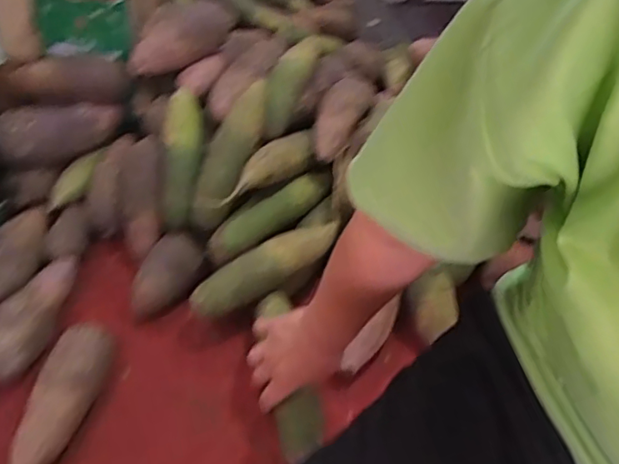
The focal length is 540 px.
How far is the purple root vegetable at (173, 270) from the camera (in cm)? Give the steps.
Edges: (198, 242), (134, 314)
Physical size ≈ 13.0 cm
Size in the image = √((198 - 134)² + (314 - 242)²) = 96 px
Distance = focal length · physical size / size in the image = 540 · 13.0 / 96 = 73.1 cm
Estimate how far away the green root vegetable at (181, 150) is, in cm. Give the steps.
Edges: (182, 87), (182, 227)
Physical size ≈ 19.3 cm
Size in the image = 227 - 87 = 140 px
Distance = focal length · physical size / size in the image = 540 · 19.3 / 140 = 74.4 cm
